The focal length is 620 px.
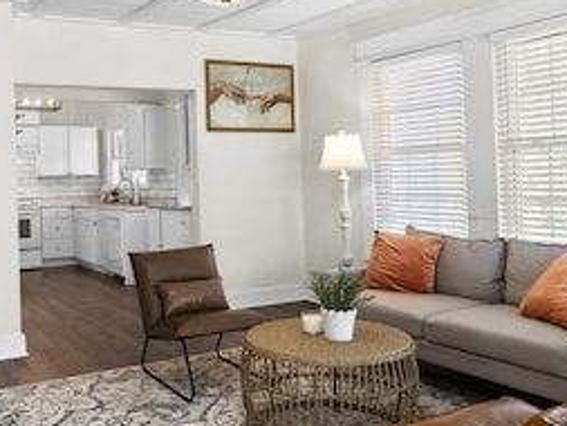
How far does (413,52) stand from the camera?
5101mm

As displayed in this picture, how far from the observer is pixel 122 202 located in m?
8.52

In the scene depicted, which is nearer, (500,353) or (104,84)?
(500,353)

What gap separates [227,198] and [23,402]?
290cm

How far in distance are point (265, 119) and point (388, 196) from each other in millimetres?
1423

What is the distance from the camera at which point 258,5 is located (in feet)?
16.1

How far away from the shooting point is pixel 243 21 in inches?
212

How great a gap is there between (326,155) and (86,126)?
5.38m

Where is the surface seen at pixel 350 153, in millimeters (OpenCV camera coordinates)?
(497, -483, 5079)

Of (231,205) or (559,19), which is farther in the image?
(231,205)

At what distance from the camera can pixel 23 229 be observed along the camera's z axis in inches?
326

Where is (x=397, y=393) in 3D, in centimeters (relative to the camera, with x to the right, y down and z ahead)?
(50, 83, 308)

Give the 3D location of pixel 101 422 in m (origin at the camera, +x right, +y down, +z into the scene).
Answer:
(-0.96, 1.09, 3.20)

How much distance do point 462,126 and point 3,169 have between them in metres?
3.42

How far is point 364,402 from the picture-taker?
3.50 meters

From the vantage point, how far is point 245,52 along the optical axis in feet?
19.5

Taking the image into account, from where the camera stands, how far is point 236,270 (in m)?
5.99

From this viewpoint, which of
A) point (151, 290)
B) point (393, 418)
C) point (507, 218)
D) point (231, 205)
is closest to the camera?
point (393, 418)

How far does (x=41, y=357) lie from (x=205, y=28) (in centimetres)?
315

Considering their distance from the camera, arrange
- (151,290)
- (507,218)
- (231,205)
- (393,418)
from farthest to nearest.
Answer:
(231,205), (507,218), (151,290), (393,418)

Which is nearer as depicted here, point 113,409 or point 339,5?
point 113,409

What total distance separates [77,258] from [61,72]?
14.7 ft

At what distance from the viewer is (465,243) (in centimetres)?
442
